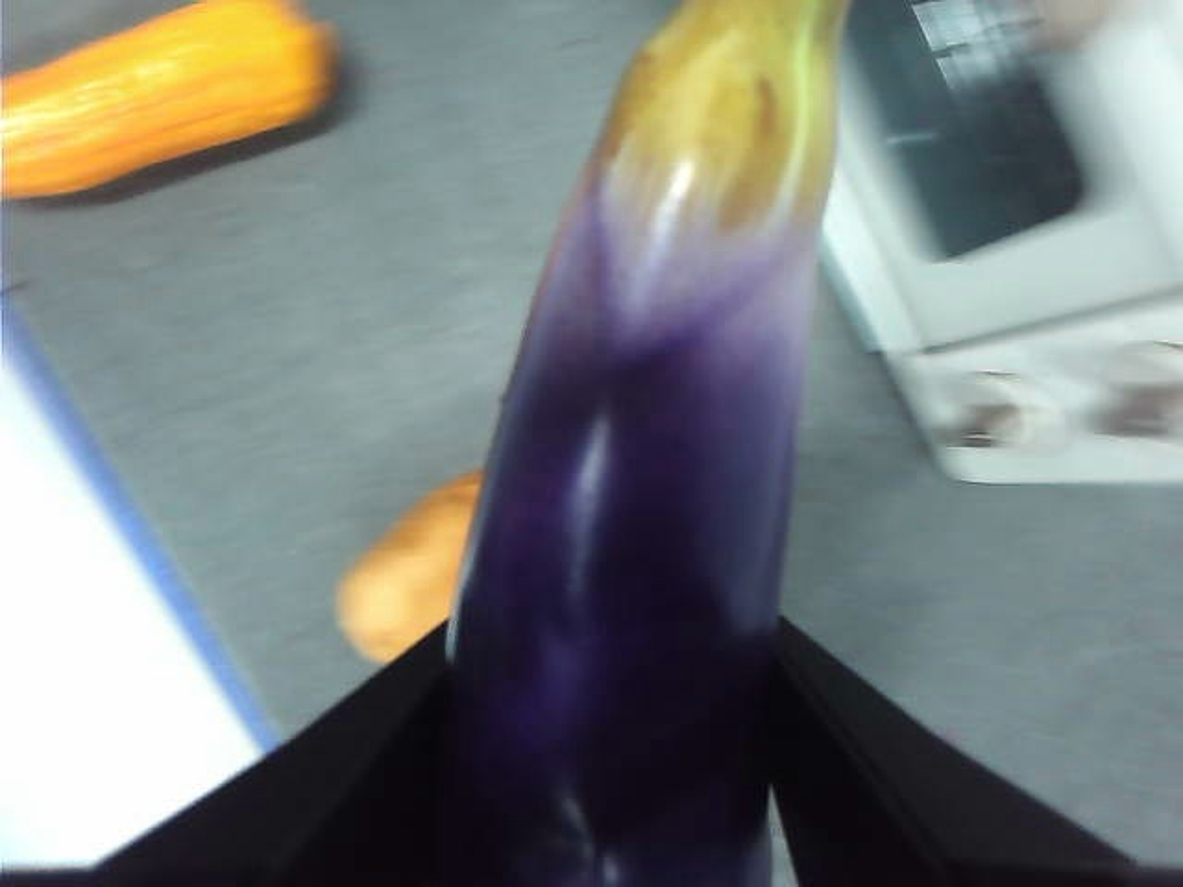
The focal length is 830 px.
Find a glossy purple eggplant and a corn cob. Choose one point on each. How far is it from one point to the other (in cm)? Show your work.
Glossy purple eggplant: at (629, 520), depth ≈ 8.0 cm
Corn cob: at (169, 95), depth ≈ 29.7 cm
Gap in the image plane ≈ 20.4 cm
Depth gap = 29.7 - 8.0 = 21.7 cm
Straight-line distance = sqrt(gap in the image plane^2 + depth gap^2) = sqrt(20.4^2 + 21.7^2) = 29.8 cm
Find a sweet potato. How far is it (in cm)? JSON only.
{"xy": [411, 575], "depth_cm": 29.9}
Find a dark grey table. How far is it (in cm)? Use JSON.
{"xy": [335, 315], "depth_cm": 34.3}
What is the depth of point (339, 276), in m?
0.34
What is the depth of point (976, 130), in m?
0.29
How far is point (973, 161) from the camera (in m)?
0.30
